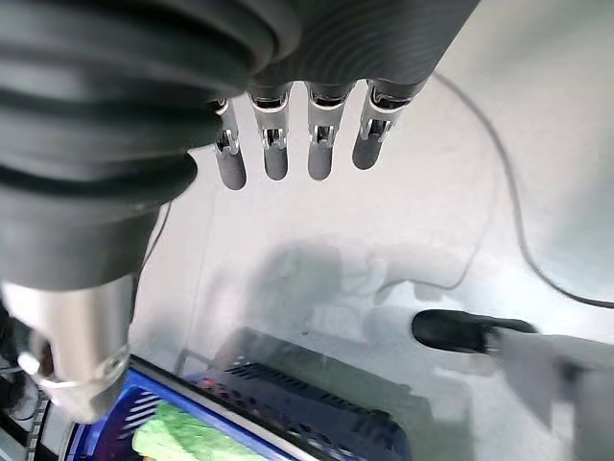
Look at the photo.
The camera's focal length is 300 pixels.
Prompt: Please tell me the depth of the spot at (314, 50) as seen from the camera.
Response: 7.6 centimetres

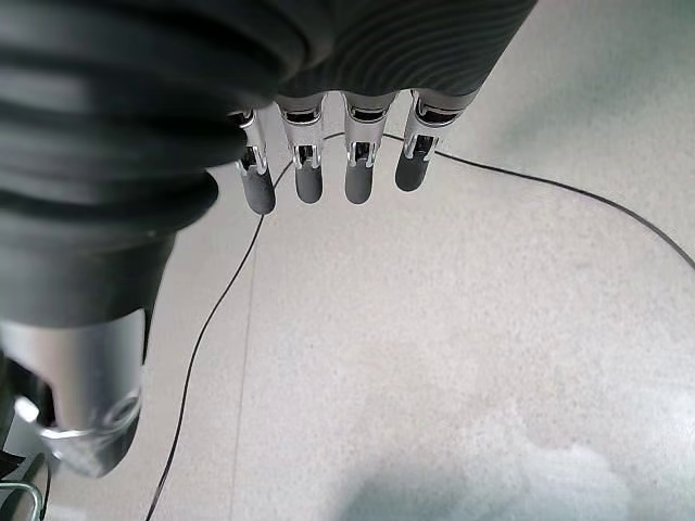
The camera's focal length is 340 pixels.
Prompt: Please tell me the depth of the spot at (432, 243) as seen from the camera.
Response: 49.4 centimetres

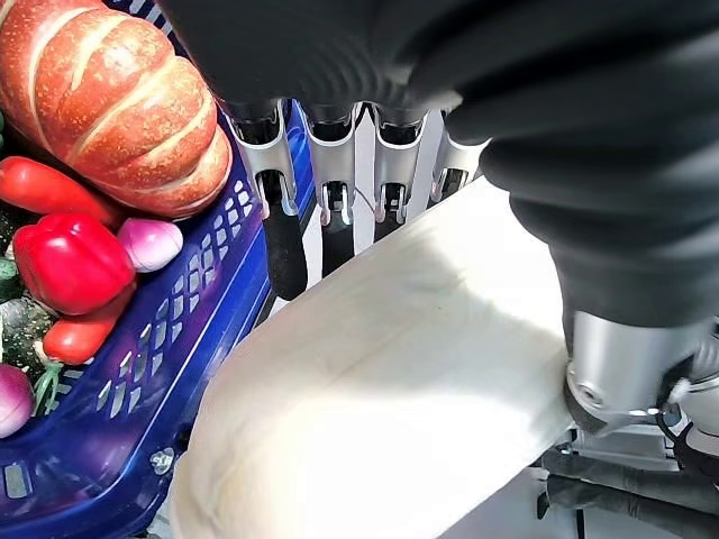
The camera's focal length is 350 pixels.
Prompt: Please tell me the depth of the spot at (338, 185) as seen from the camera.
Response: 14.1 centimetres

